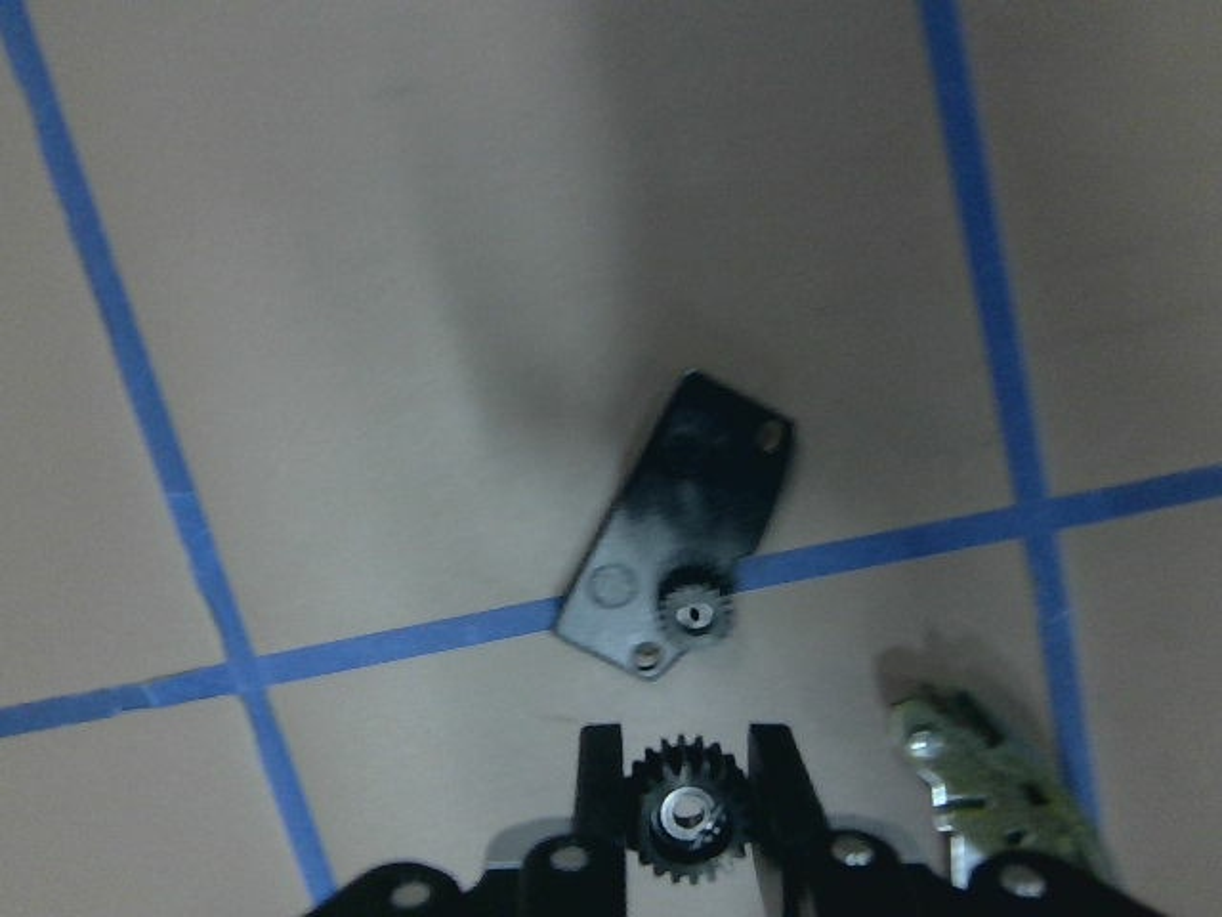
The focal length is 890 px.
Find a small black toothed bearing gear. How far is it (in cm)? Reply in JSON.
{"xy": [690, 788], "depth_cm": 14.2}
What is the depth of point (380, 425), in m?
0.246
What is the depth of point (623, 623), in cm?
25.0
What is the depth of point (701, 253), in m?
0.232
